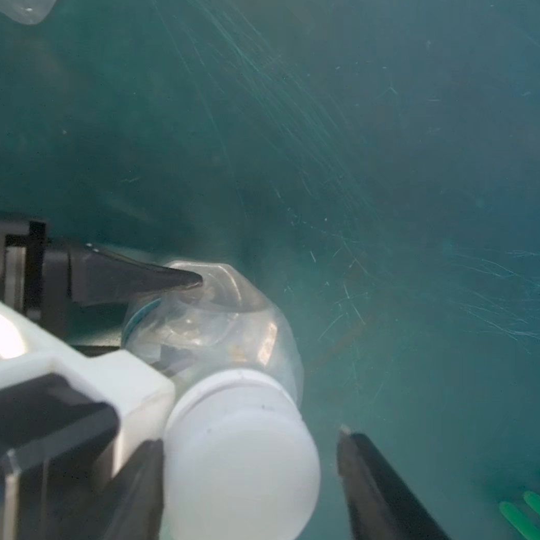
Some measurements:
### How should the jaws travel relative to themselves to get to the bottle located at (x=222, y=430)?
left by 0.007 m, then up by 0.008 m, then forward by 0.003 m

